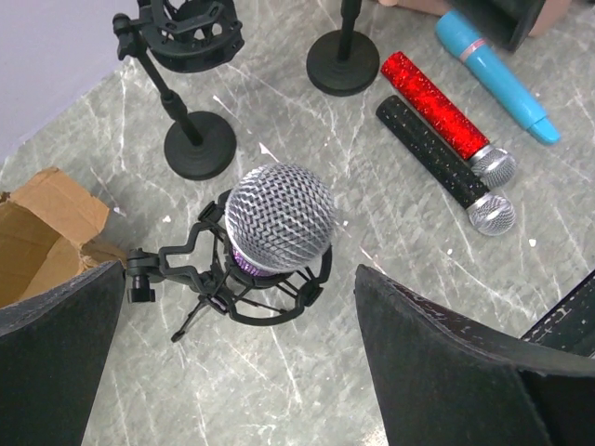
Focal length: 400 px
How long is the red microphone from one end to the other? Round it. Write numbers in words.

Twenty-three centimetres

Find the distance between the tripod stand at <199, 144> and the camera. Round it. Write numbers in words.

Sixty centimetres

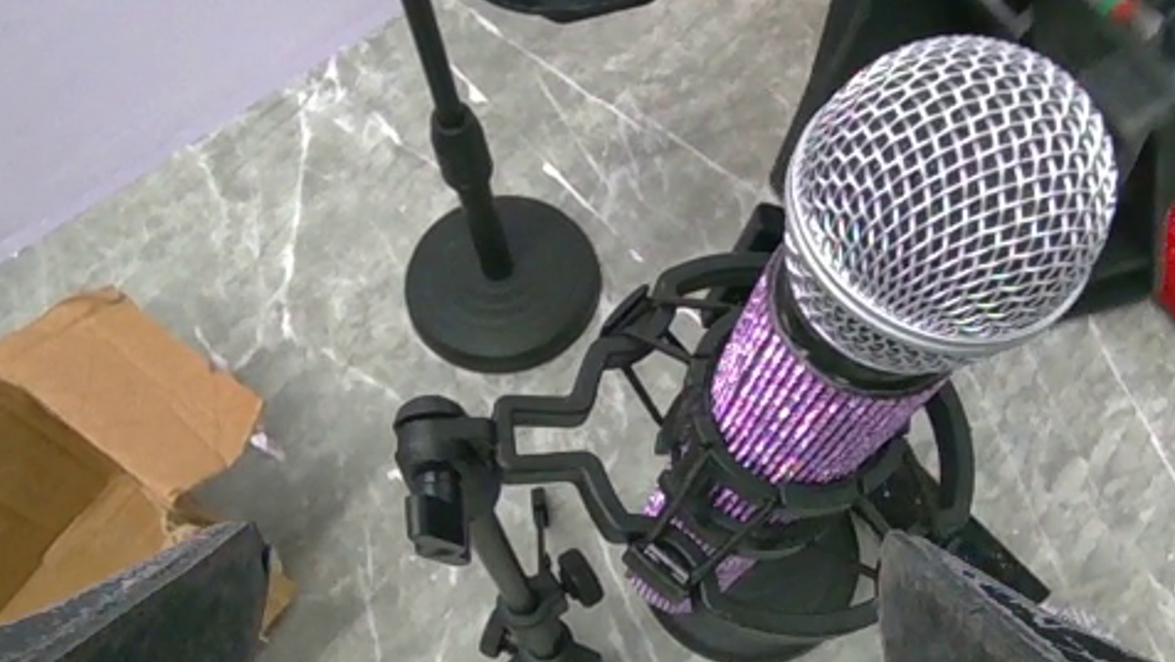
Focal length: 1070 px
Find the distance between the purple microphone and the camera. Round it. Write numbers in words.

Sixteen centimetres

